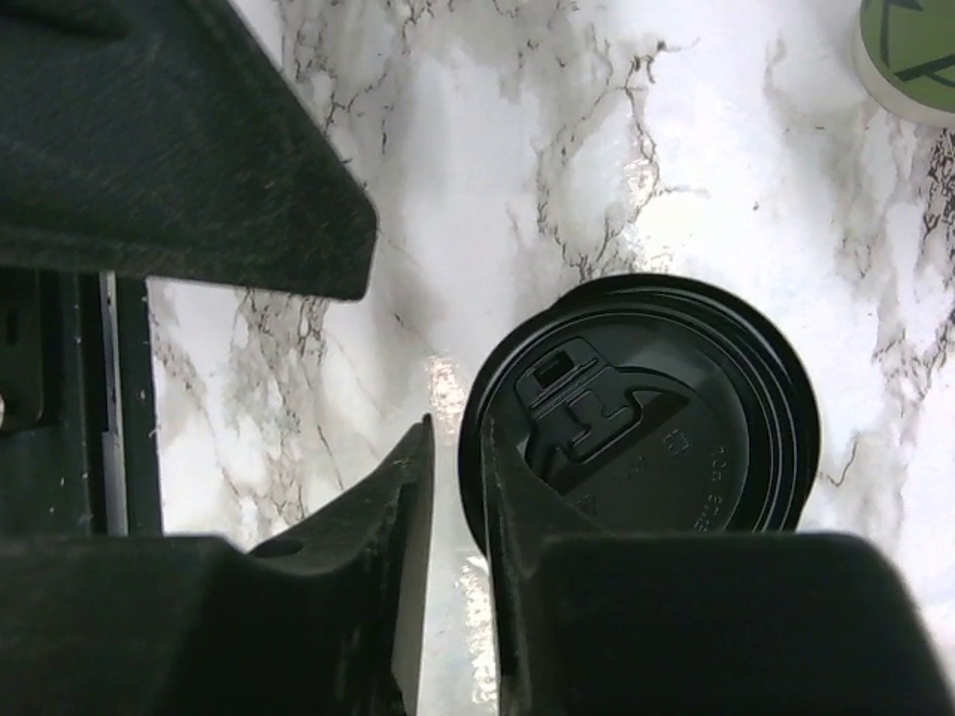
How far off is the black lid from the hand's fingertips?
0.055 m
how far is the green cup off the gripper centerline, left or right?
right: 0.122 m
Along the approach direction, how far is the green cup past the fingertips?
0.086 m
